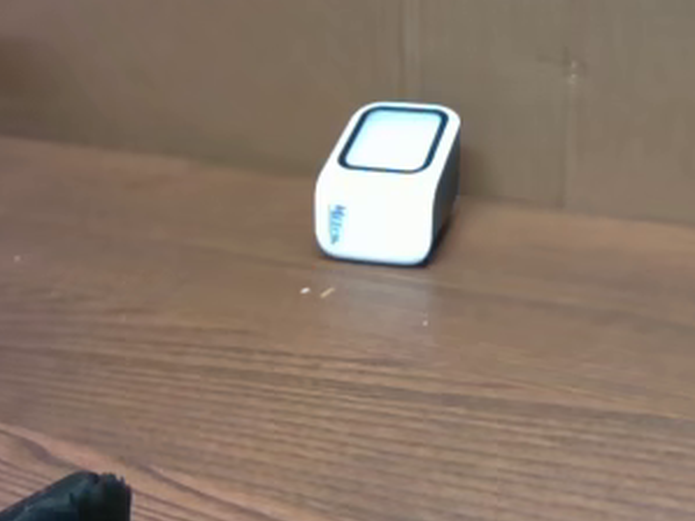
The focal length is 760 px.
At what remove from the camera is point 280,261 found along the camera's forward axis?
0.584 meters

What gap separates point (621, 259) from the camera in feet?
1.775

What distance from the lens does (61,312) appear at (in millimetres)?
542

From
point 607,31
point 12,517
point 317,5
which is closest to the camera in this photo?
point 12,517

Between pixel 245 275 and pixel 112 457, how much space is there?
0.192m

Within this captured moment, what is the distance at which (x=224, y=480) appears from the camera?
379 mm

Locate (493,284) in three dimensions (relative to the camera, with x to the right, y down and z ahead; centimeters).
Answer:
(10.3, 1.7, 52.2)

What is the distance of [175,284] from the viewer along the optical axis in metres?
0.563

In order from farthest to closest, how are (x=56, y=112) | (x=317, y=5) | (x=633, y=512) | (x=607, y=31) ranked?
1. (x=56, y=112)
2. (x=317, y=5)
3. (x=607, y=31)
4. (x=633, y=512)

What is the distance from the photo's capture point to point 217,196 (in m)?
0.712

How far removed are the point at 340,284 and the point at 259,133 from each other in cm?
28.0

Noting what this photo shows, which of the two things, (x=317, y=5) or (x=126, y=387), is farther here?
(x=317, y=5)

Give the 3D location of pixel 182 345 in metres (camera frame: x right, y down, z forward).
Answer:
(-0.098, 0.052, 0.491)

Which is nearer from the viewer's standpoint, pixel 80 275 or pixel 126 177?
pixel 80 275

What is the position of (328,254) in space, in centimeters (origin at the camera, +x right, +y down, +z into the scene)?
(-1.1, -0.5, 57.2)

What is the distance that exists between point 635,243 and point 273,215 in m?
0.304

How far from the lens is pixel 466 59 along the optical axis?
623 millimetres

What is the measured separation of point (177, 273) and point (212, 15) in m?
0.286

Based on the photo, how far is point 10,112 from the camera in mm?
943

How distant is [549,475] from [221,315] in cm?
25.1

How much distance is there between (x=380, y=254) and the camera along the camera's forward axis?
55.6 cm

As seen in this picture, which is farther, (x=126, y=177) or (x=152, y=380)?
(x=126, y=177)

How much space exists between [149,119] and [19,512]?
785mm
